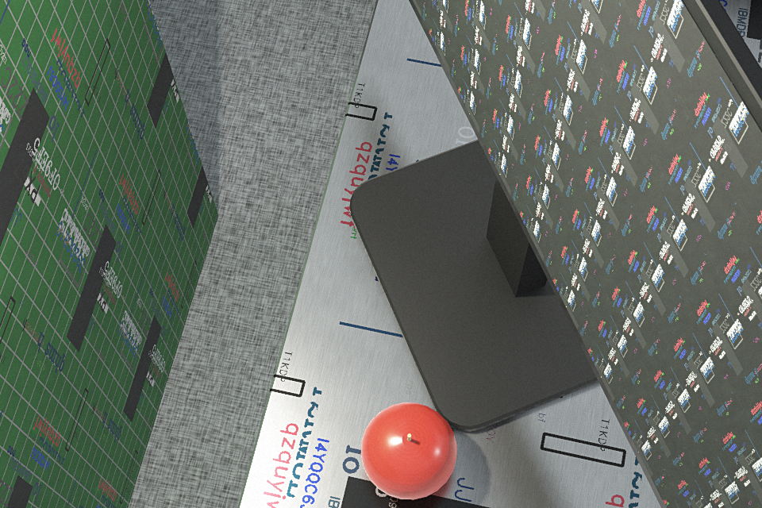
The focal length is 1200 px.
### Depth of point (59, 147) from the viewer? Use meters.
1.154 m

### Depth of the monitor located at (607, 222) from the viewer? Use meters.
0.623 m

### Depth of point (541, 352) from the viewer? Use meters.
0.902 m

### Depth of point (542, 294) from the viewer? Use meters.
0.921 m

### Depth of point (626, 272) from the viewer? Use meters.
0.623 m

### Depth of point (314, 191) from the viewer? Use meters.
1.846 m

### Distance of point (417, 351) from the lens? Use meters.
0.904 m

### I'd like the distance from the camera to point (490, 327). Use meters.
0.911 m

